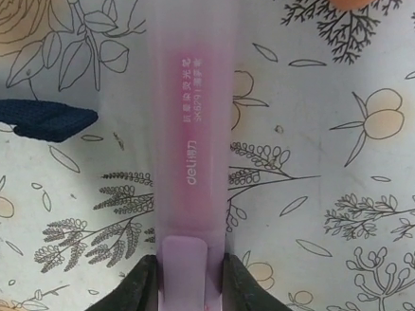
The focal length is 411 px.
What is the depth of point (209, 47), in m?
0.103
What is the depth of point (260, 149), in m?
0.128
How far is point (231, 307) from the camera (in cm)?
11.1
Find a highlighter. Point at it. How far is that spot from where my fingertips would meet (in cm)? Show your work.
Where the fingertips would meet: at (190, 265), depth ≈ 14.9 cm
Highlighter: at (189, 124), depth ≈ 11.2 cm
Ahead = object depth - fingertip depth = 11.2 - 14.9 = -3.7 cm
Right of the fingertips ≈ 0.0 cm
Down from the fingertips ≈ -4.3 cm
Total distance = √(ahead² + right² + down²) = √((-3.7)² + 0.0² + (-4.3)²) = 5.7 cm
